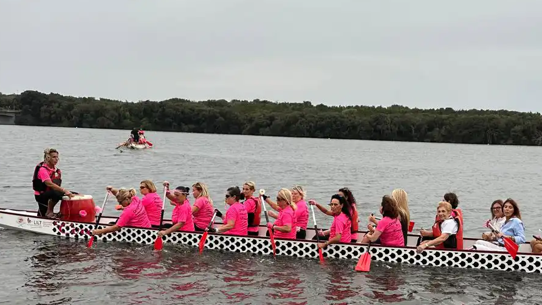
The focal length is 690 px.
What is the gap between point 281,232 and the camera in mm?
15892

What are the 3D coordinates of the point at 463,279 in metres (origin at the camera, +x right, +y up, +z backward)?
(3.87, -2.55, -13.40)

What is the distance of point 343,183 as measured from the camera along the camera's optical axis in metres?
43.3

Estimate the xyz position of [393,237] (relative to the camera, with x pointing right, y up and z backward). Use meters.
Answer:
(2.67, -1.85, -14.82)

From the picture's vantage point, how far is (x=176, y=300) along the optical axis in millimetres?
11986

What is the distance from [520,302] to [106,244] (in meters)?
10.2

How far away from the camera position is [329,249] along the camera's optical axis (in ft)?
49.8

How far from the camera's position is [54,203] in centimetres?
1930

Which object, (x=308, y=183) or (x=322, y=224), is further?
(x=308, y=183)

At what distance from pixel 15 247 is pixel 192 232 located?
428cm

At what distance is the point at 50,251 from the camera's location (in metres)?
16.6

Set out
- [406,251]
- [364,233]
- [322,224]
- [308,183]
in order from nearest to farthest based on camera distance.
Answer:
[406,251], [364,233], [322,224], [308,183]

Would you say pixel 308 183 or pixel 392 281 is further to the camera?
pixel 308 183

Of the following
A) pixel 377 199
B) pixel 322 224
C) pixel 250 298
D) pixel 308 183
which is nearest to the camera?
pixel 250 298

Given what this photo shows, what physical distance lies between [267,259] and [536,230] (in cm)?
1316

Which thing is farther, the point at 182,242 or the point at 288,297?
the point at 182,242

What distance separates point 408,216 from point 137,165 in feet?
136

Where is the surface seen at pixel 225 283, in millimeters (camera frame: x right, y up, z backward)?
(-871, -2514, -13257)

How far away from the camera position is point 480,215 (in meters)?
27.8

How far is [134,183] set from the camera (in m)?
40.8

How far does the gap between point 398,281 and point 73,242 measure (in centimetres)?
862

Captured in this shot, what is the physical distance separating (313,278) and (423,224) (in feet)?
41.9

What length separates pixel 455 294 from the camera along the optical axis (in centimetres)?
1225
